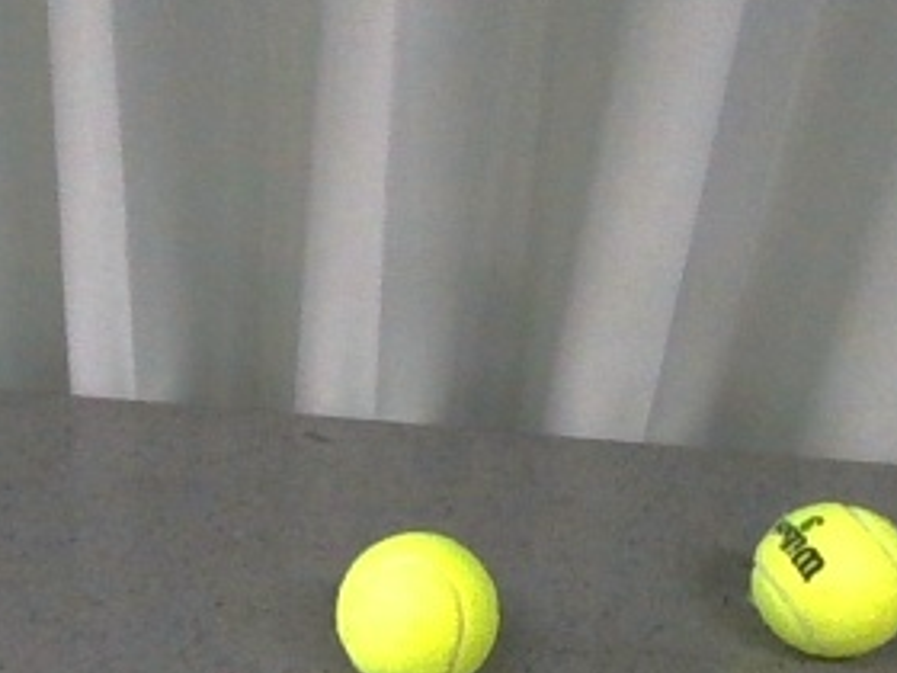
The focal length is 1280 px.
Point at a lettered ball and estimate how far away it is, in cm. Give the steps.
Location: (837, 572)
Edges: (778, 522), (891, 635)
Span in the image = √((891 - 778)² + (635 - 522)²) = 160 px
Real span ≈ 6.6 cm
Depth = focal length · real span / span in the image = 1280 · 6.6 / 160 = 52.8 cm
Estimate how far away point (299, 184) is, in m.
0.68
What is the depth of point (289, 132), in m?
0.66
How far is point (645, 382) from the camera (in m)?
0.71
